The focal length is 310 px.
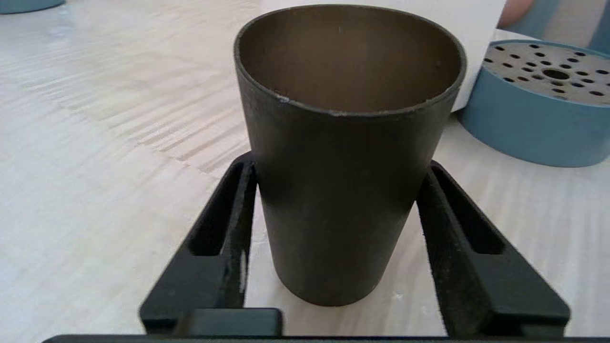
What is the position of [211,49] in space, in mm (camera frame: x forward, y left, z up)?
(431, 133, 174)

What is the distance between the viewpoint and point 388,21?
12.6 centimetres

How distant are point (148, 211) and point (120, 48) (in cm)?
32.1

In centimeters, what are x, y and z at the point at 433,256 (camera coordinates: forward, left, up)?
(11.6, -4.7, -3.0)

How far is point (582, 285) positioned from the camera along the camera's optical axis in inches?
6.93

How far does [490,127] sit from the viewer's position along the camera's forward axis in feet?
0.835

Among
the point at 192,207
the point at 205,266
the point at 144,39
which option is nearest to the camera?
the point at 205,266

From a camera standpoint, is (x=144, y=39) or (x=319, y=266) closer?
(x=319, y=266)

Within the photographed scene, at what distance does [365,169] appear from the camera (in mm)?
92

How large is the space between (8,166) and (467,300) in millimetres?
331

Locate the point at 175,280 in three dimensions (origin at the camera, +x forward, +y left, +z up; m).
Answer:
(0.082, 0.035, -0.028)

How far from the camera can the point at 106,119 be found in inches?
11.81

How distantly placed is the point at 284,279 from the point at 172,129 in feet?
0.641

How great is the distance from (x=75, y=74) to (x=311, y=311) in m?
0.391

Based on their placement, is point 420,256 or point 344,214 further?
point 420,256

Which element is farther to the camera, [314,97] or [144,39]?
[144,39]

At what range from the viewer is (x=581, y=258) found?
7.44 inches

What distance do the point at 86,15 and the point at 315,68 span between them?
1.925ft

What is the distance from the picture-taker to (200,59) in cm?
40.6

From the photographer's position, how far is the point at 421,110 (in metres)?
0.082

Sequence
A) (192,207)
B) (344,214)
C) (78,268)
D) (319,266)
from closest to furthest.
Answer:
(344,214), (319,266), (78,268), (192,207)

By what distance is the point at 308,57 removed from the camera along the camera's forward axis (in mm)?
138

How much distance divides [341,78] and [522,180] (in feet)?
0.608
